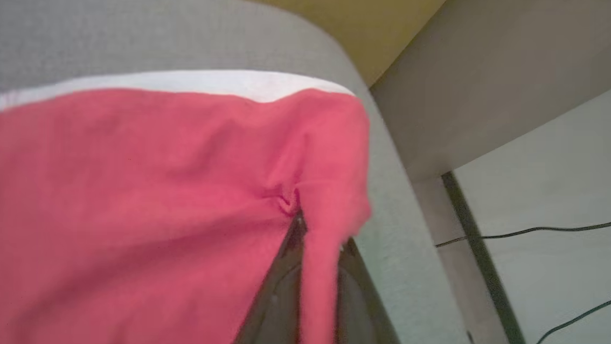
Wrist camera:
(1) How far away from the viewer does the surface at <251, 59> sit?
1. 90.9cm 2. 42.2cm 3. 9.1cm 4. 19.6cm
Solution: 4. 19.6cm
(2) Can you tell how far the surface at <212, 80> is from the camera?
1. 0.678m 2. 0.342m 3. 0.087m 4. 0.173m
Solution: 4. 0.173m
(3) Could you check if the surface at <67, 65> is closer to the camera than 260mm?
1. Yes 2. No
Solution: 1. Yes
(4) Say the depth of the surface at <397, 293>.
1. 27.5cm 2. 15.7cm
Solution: 2. 15.7cm
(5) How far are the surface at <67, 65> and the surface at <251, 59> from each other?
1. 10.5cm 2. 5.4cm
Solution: 1. 10.5cm
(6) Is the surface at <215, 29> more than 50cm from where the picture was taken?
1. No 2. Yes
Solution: 1. No
